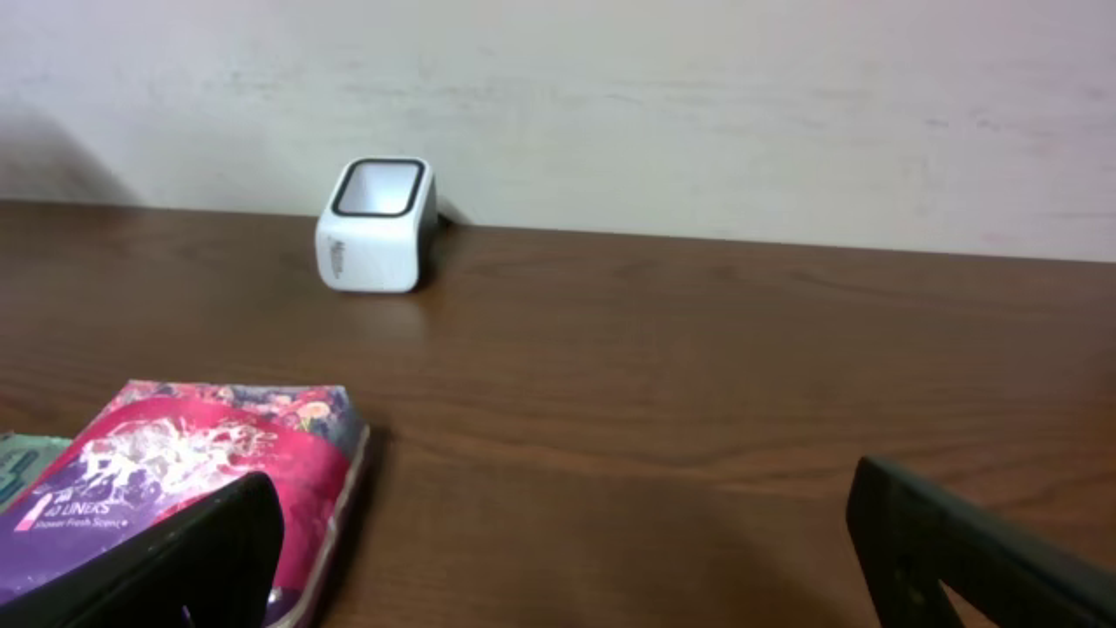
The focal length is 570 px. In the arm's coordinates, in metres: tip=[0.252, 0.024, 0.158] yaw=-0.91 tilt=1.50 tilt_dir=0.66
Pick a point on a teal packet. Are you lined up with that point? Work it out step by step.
Teal packet: pixel (28, 452)
Going straight down, the gripper lands: below the image
Error right in the image ≈ -0.263 m
Error up in the image ≈ 0.142 m
Image right, in the arm's axes = (cos(yaw), sin(yaw)) = (cos(-0.91), sin(-0.91)) = (0.614, -0.790)
Image up, in the arm's axes = (-sin(yaw), cos(yaw)) = (0.790, 0.614)
Move = error right × image right + error up × image up = -0.263 × (0.614, -0.790) + 0.142 × (0.790, 0.614) = (-0.049, 0.295) m
Target = tip + move = (0.252, 0.024) + (-0.049, 0.295) = (0.203, 0.319) m
Distance to move = √((-0.049)² + 0.295²) = 0.299 m
Lined up (within 0.02 m)? 0.299 ≥ 0.02, so no
